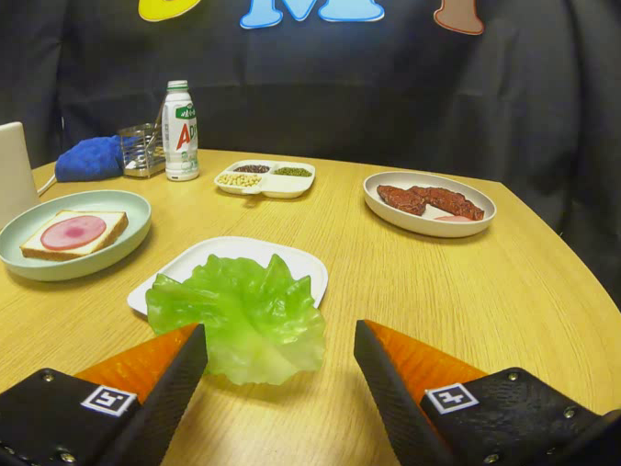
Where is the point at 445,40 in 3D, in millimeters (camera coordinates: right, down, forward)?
(302, -455, 466)

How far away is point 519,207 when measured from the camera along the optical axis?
41.3 cm

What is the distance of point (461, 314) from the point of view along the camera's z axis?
0.202m

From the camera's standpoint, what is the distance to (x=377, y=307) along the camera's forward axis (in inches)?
8.35

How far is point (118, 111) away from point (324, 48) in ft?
2.004

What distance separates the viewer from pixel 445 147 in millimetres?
587

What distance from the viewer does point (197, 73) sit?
0.592 m

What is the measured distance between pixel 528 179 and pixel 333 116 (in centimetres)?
49.5

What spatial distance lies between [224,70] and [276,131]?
215mm

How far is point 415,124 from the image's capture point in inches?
22.67

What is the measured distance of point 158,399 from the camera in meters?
0.074

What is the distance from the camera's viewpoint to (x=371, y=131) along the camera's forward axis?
1.969 feet

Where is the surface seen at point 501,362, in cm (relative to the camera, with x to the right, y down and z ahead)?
(12.7, 10.1, 15.1)

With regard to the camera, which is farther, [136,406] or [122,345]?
[122,345]

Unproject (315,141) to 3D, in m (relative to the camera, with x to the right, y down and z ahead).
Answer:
(0.014, -0.230, 0.631)

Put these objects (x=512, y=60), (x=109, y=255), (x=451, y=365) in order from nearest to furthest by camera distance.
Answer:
1. (x=451, y=365)
2. (x=109, y=255)
3. (x=512, y=60)

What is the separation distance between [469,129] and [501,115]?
9.4 centimetres

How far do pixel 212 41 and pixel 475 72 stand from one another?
2.012 ft

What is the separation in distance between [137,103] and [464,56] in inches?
32.95

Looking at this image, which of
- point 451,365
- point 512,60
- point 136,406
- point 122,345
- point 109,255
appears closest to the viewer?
point 136,406

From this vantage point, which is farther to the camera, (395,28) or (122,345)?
(395,28)

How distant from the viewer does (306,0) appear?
0.465 m
